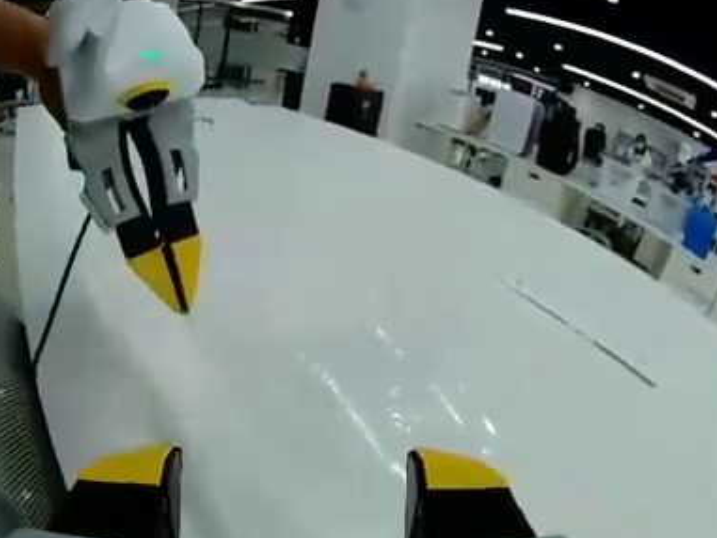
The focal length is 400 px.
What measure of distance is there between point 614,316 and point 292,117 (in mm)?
1373

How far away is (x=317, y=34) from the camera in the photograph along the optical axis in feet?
9.171

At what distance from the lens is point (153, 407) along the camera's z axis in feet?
0.790

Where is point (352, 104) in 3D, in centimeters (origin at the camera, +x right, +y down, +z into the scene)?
(-1.2, -111.1, 253.1)

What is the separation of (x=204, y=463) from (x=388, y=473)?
0.125 m

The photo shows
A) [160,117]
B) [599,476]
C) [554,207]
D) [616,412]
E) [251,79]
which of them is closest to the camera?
[160,117]

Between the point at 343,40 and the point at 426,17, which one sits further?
the point at 343,40

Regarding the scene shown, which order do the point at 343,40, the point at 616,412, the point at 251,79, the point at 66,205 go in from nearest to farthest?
1. the point at 616,412
2. the point at 66,205
3. the point at 343,40
4. the point at 251,79

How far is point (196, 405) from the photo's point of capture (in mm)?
257

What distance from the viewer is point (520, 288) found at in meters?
0.579

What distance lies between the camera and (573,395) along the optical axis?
1.232 feet

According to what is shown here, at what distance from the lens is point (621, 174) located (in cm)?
184.0

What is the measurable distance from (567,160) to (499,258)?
185.1 cm

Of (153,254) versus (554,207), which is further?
(554,207)

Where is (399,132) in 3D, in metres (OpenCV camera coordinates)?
(0.314, -0.957, 2.691)

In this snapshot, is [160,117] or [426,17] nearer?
[160,117]

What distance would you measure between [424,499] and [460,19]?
3.263m

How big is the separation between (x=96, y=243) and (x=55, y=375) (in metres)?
0.215

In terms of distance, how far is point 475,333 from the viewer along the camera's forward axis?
1.441 ft

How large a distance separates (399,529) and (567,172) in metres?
2.368

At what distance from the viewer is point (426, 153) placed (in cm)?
293.2

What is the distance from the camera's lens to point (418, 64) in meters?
2.520

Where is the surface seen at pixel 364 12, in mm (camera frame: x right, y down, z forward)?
(113, -1872, 2478)
